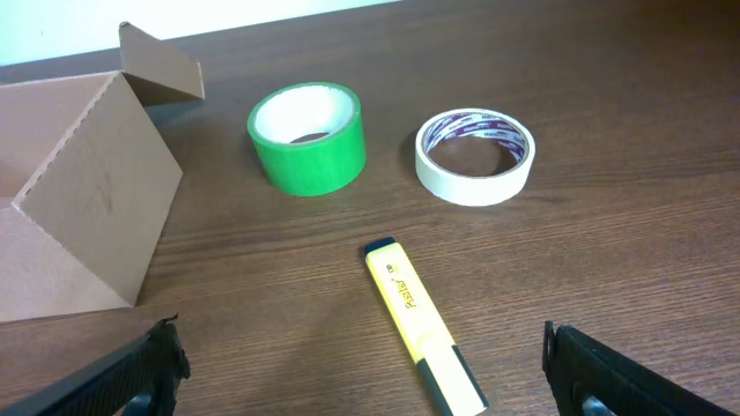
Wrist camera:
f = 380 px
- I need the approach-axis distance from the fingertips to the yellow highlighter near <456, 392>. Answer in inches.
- 2.3 in.
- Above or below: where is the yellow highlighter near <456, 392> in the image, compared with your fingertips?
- Below.
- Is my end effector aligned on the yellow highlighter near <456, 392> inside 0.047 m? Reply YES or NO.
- NO.
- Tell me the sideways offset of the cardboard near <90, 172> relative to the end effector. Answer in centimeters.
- Left by 16.7 cm.
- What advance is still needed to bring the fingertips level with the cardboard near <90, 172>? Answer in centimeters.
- 13.9 cm.
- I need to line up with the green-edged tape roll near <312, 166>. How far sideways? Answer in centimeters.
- Left by 4.2 cm.
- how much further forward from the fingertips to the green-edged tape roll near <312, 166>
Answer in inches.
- 7.7 in.
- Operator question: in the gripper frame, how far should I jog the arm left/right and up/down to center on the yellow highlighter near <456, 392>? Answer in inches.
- Right by 1.7 in and down by 3.5 in.
